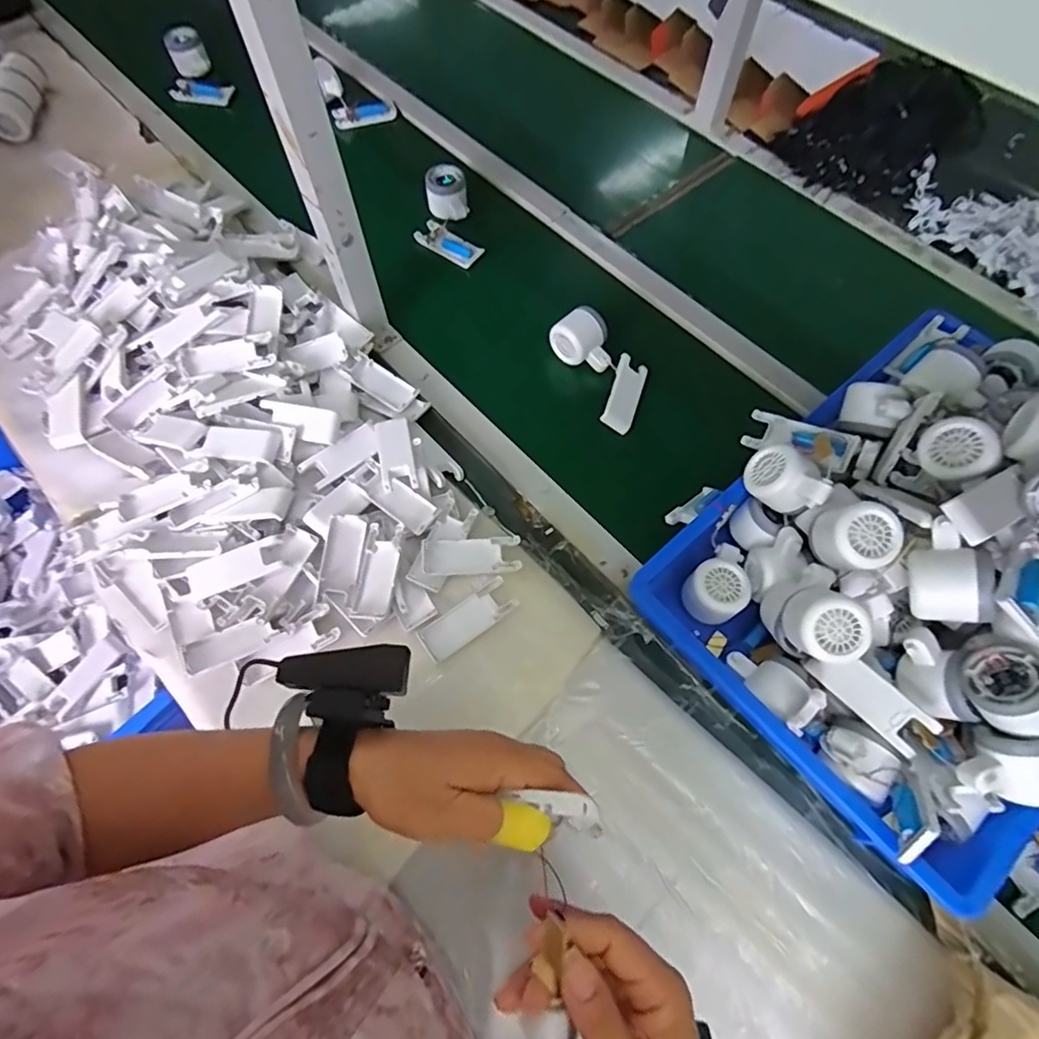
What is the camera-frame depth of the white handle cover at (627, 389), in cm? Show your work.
Edge pixels: (629, 355), (608, 427)
Actual span across the line of sight ≈ 9.5 cm
Span in pixels = √((629 − 608)² + (427 − 355)²) = 75 px
Focal length ≈ 570 px
Depth = focal length × actual span ÷ span in pixels = 570 × 9.5 ÷ 75 = 72.2 cm
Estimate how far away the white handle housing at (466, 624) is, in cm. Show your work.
Edge pixels: (418, 638), (502, 580)
Actual span across the line of sight ≈ 10.6 cm
Span in pixels = √((502 − 418)² + (638 − 580)²) = 102 px
Depth = focal length × actual span ÷ span in pixels = 570 × 10.6 ÷ 102 = 59.2 cm
